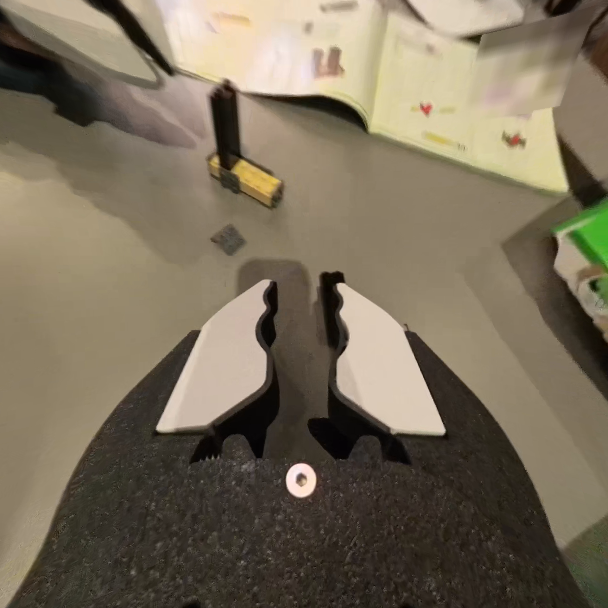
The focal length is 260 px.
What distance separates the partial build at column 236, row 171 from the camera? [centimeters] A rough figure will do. Approximately 17 cm.
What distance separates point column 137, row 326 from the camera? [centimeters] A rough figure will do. Approximately 15 cm.
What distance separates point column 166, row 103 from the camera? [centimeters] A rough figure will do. Approximately 20 cm.
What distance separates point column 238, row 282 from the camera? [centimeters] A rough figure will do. Approximately 17 cm.
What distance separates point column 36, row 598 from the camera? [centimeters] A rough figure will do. Approximately 4 cm.
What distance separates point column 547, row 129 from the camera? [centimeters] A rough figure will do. Approximately 27 cm.
